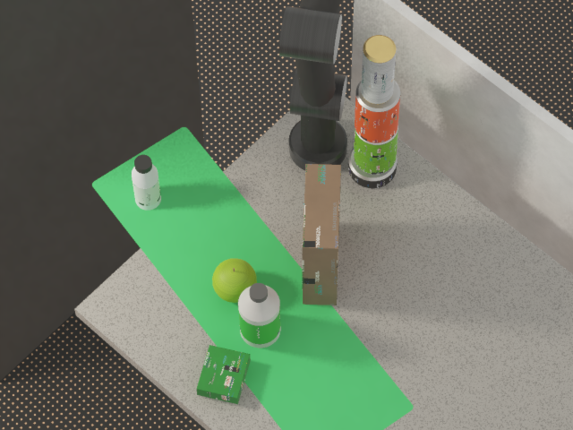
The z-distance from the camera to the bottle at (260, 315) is 3.4 m.
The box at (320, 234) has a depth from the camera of 3.3 m.
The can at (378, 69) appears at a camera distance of 3.3 m.
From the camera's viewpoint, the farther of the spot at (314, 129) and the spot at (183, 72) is the spot at (183, 72).
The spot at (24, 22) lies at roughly 3.5 m from the camera.
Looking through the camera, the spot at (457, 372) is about 3.4 m away.
